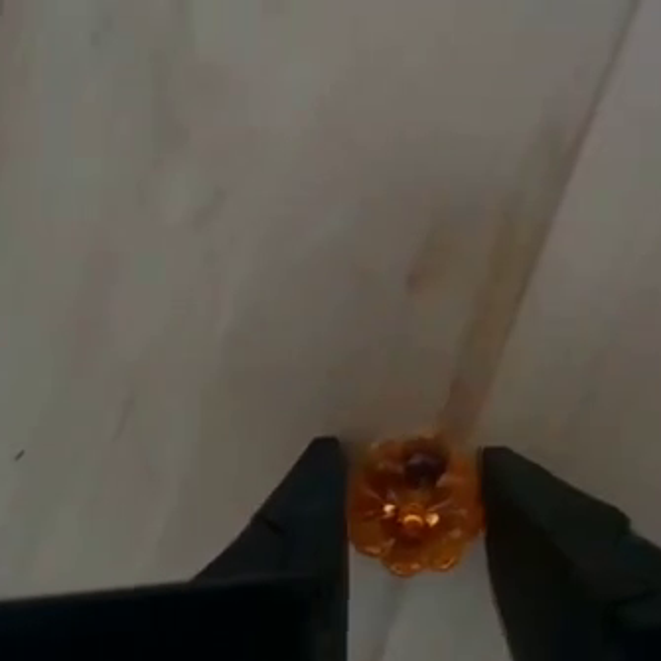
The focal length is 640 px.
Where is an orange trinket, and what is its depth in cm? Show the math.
Location: (413, 506)
Edges: (406, 439), (421, 571)
Size in the image = sqrt((421 - 406)**2 + (571 - 439)**2) = 133 px
Actual size ~ 2.1 cm
Distance from the camera = focal length * actual size / size in the image = 640 * 2.1 / 133 = 10.1 cm
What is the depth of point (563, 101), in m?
0.10
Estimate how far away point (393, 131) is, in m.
0.10
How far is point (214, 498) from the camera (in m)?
0.11
